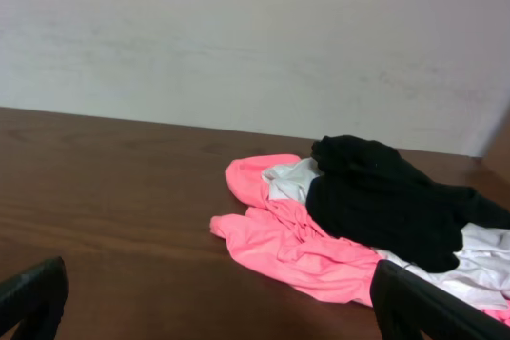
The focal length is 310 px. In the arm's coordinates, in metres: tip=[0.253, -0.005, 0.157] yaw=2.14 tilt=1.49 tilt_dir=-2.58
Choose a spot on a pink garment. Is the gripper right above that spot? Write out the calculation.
Pink garment: at (277, 242)
Where the gripper would land: below the image
Gap right in the image ~ 0.071 m
Gap up in the image ~ 0.183 m
Image right, in the arm's axes = (cos(yaw), sin(yaw)) = (cos(2.14), sin(2.14)) = (-0.539, 0.842)
Image up, in the arm's axes = (-sin(yaw), cos(yaw)) = (-0.842, -0.539)
Move = gap right * image right + gap up * image up = 0.071 * (-0.539, 0.842) + 0.183 * (-0.842, -0.539) = (-0.192, -0.039) m
New position = tip + move = (0.253, -0.005) + (-0.192, -0.039) = (0.061, -0.044) m
Distance to move = sqrt((-0.192)**2 + (-0.039)**2) = 0.196 m
Lined up (within 0.02 m)? 0.196 >= 0.02, so no
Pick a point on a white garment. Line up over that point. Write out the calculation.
White garment: at (288, 177)
Where the gripper would land: below the image
Gap right in the image ~ 0.101 m
Gap up in the image ~ 0.293 m
Image right, in the arm's axes = (cos(yaw), sin(yaw)) = (cos(2.14), sin(2.14)) = (-0.539, 0.842)
Image up, in the arm's axes = (-sin(yaw), cos(yaw)) = (-0.842, -0.539)
Move = gap right * image right + gap up * image up = 0.101 * (-0.539, 0.842) + 0.293 * (-0.842, -0.539) = (-0.301, -0.073) m
New position = tip + move = (0.253, -0.005) + (-0.301, -0.073) = (-0.048, -0.078) m
Distance to move = sqrt((-0.301)**2 + (-0.073)**2) = 0.310 m
Lined up before the move (within 0.02 m)? 0.310 >= 0.02, so no
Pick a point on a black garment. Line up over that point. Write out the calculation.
Black garment: at (377, 204)
Where the gripper would land: below the image
Gap right in the image ~ 0.170 m
Gap up in the image ~ 0.197 m
Image right, in the arm's axes = (cos(yaw), sin(yaw)) = (cos(2.14), sin(2.14)) = (-0.539, 0.842)
Image up, in the arm's axes = (-sin(yaw), cos(yaw)) = (-0.842, -0.539)
Move = gap right * image right + gap up * image up = 0.170 * (-0.539, 0.842) + 0.197 * (-0.842, -0.539) = (-0.258, 0.037) m
New position = tip + move = (0.253, -0.005) + (-0.258, 0.037) = (-0.005, 0.032) m
Distance to move = sqrt((-0.258)**2 + 0.037**2) = 0.261 m
Lined up before the move (within 0.02 m)? 0.261 >= 0.02, so no
